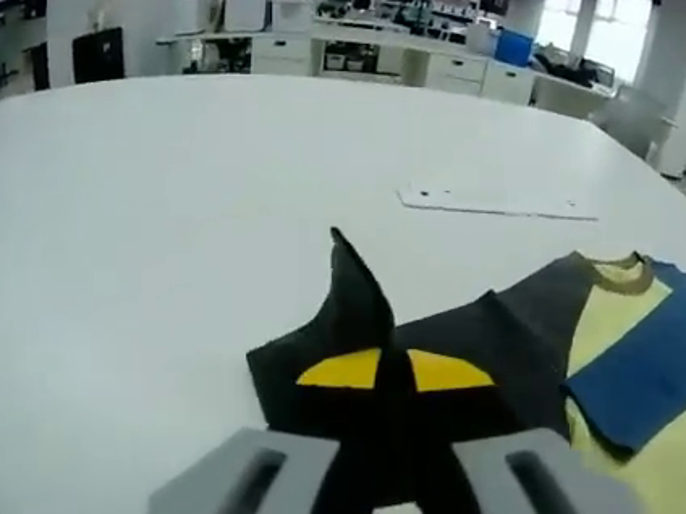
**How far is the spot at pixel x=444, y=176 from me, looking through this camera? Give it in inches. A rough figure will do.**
Roughly 17 inches.

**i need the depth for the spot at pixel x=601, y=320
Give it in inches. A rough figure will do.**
Around 10 inches.

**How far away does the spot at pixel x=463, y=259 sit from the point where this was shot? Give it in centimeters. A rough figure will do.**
Its depth is about 31 centimeters.

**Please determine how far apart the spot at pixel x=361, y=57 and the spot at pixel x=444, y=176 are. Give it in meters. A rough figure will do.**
It comes to 4.59 meters.

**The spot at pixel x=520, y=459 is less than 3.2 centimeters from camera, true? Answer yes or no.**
no

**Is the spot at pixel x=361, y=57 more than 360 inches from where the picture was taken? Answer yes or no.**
no

